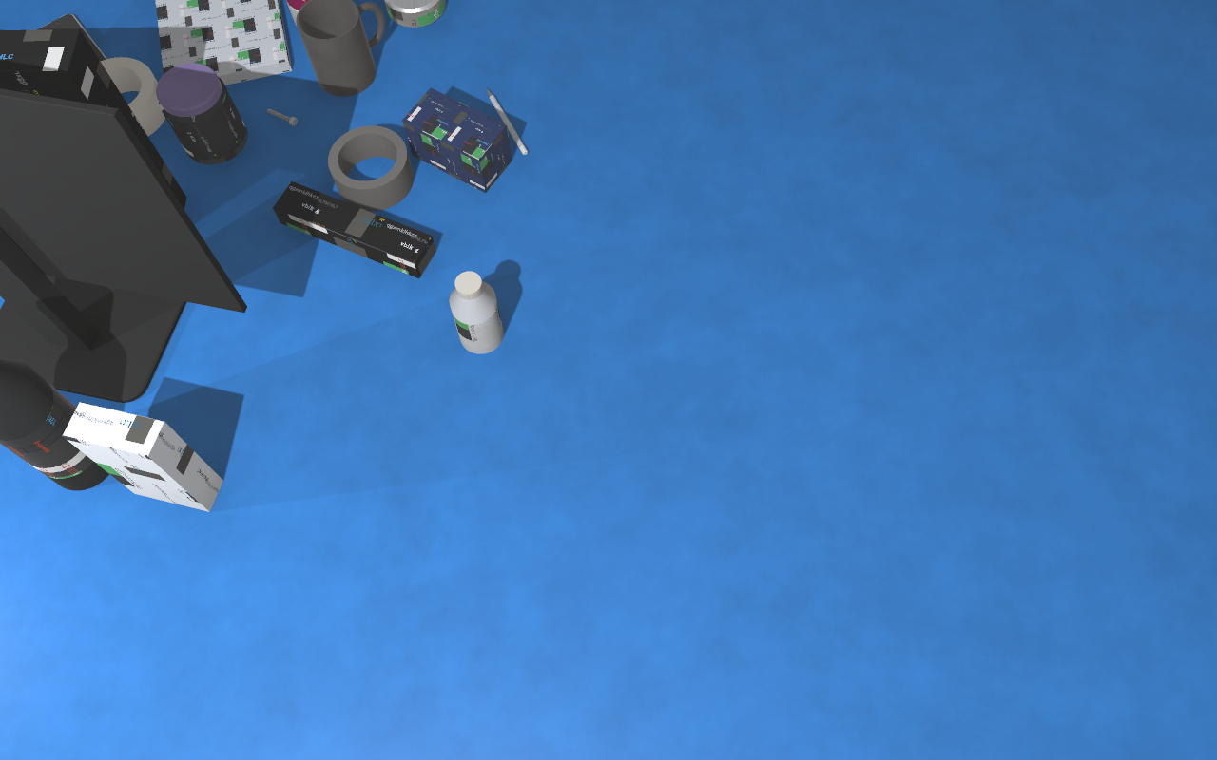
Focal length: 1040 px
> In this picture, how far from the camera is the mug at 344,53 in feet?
Somewhere near 4.5 ft.
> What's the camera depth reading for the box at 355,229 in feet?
4.3 ft or so.
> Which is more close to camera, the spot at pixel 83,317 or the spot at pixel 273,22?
The spot at pixel 83,317 is closer.
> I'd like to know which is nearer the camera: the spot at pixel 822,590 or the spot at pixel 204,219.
The nearer one is the spot at pixel 822,590.
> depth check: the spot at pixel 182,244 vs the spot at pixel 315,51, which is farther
It's the spot at pixel 315,51.
